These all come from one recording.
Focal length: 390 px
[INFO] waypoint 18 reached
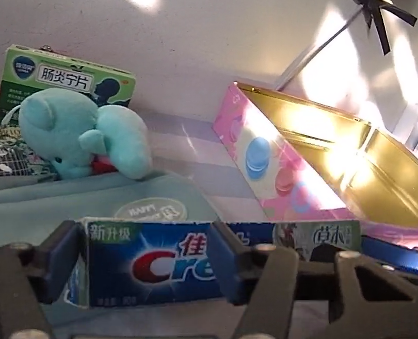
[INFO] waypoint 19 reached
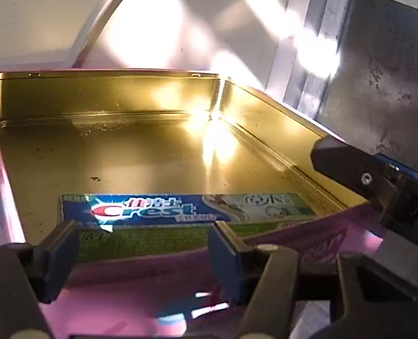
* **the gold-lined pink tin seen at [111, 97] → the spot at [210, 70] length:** 7.5 inches
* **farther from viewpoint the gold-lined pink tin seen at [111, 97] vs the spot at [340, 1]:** the spot at [340, 1]
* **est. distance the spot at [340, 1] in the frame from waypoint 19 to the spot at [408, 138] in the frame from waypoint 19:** 9.9 inches
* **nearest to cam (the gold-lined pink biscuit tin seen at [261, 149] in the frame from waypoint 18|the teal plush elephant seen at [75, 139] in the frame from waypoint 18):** the teal plush elephant
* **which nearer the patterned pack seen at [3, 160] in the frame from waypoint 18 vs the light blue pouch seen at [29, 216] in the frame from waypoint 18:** the light blue pouch
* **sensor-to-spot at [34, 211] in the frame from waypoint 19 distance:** 11.0 inches
